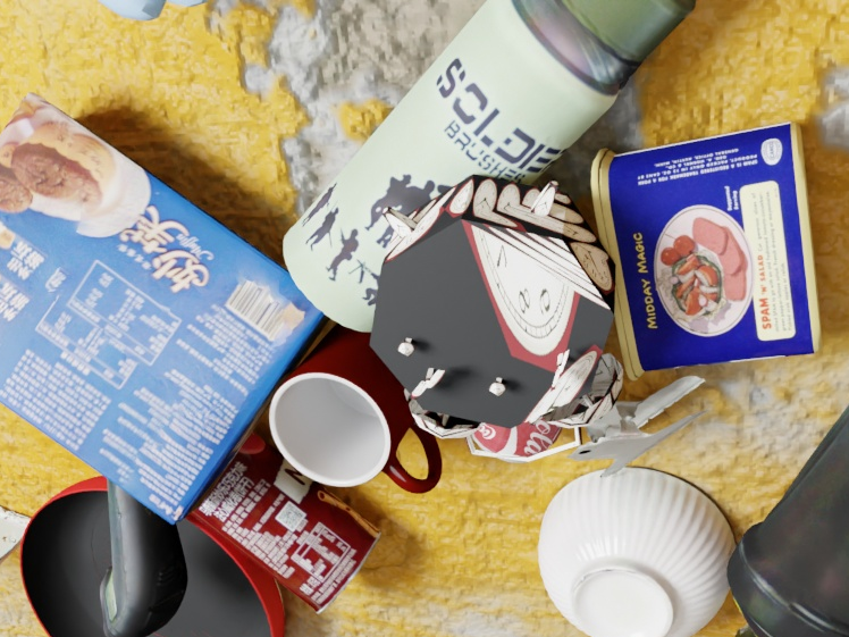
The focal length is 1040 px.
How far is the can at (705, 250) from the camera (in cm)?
51.1
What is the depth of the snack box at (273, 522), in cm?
68.3
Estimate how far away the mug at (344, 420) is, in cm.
60.9
